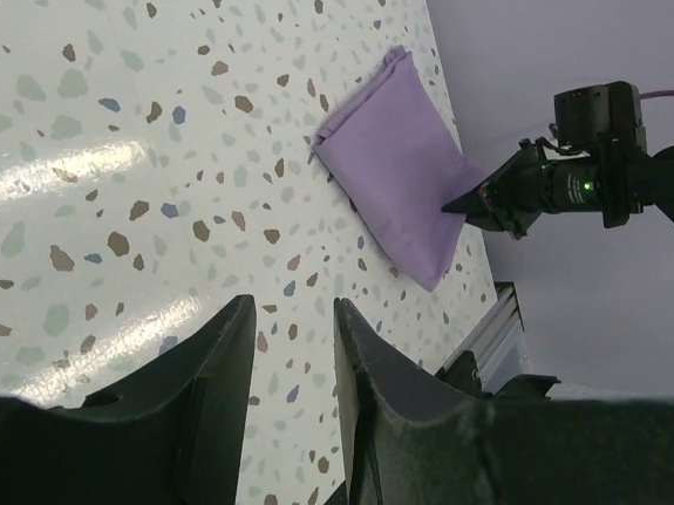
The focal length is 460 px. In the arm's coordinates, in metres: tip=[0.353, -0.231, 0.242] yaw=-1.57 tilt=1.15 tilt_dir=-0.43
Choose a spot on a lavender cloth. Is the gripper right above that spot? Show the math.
Lavender cloth: at (387, 147)
Going straight down, the gripper lands at: (74, 295)
Offset right in the picture ≈ 0.333 m
Offset up in the picture ≈ 0.176 m
Picture right, in the arm's axes = (cos(yaw), sin(yaw)) = (cos(-1.57), sin(-1.57)) = (0.001, -1.000)
Picture up, in the arm's axes = (-sin(yaw), cos(yaw)) = (1.000, 0.001)
Move = offset right × picture right + offset up × picture up = 0.333 × (0.001, -1.000) + 0.176 × (1.000, 0.001) = (0.176, -0.333) m
Goal = tip + move = (0.353, -0.231) + (0.176, -0.333) = (0.529, -0.564) m
Length of the move = √(0.176² + (-0.333)²) = 0.377 m
Lined up (within 0.02 m)? 0.377 ≥ 0.02, so no
